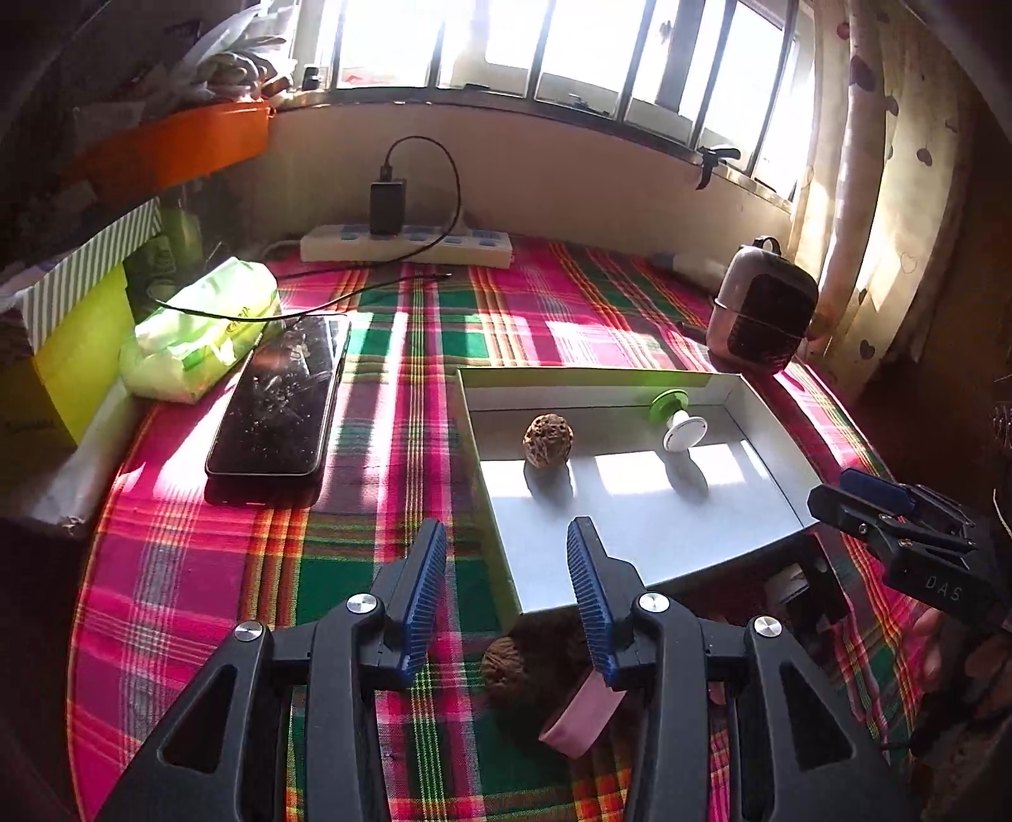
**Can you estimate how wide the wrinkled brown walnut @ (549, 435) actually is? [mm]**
Approximately 27 millimetres.

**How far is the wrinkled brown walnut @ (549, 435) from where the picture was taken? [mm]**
213 millimetres from the camera.

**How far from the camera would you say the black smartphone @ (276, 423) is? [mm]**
Roughly 204 millimetres.

